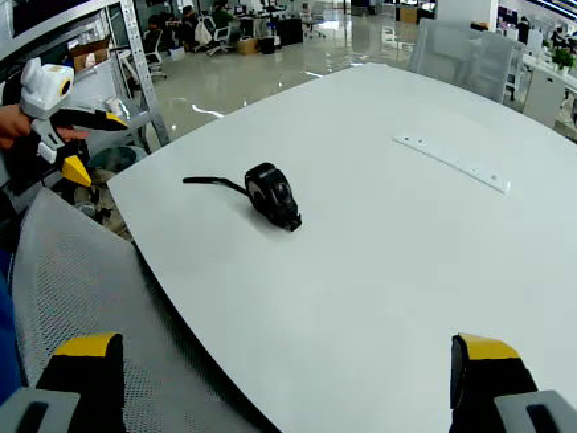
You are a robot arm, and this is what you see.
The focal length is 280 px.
* **camera range to the metal rack at pixel (115, 1) (inches):** 26
* **the tape measure at pixel (274, 195) distance from point (49, 199) (inches):** 13
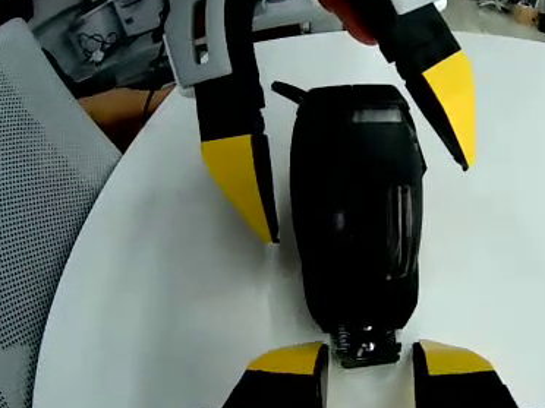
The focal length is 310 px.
* **camera range to the hair clipper at pixel (353, 205) (inches):** 4
* **the blade hook at pixel (365, 344) distance from the hair clipper at pixel (353, 205) (inches):** 2
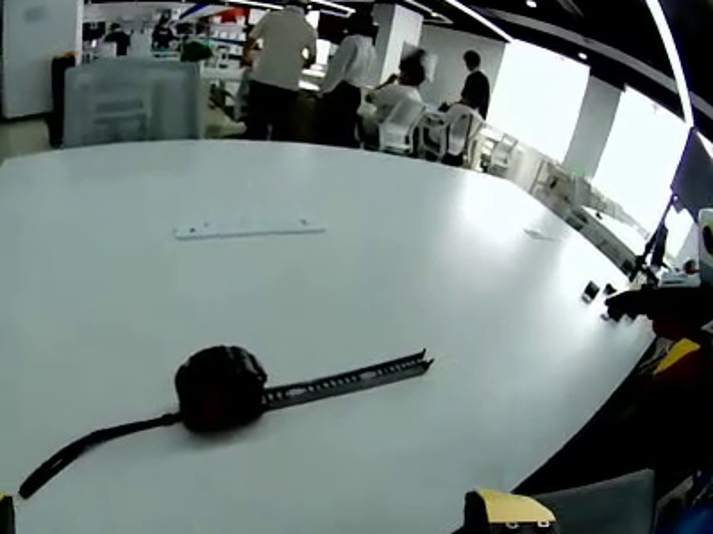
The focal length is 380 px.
* **camera range to the tape measure at pixel (218, 390) (inches):** 12
* **the tape measure at pixel (218, 390) distance from point (295, 342) (inches):** 6
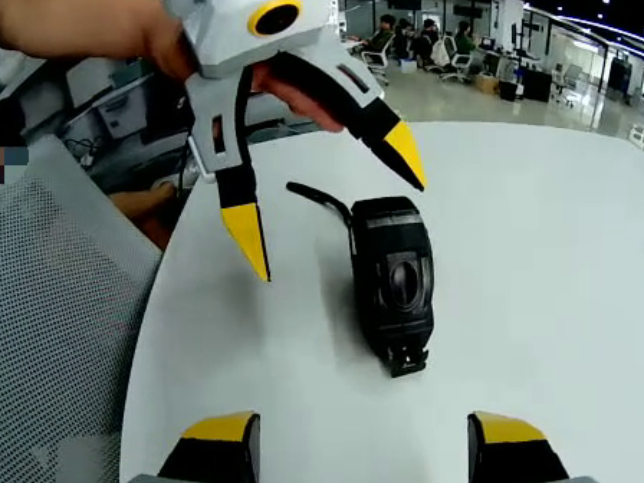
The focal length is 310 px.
* **camera range to point (148, 470) (inches):** 5
* **point (567, 296) distance from the tape measure at pixel (394, 266) (inches):** 7
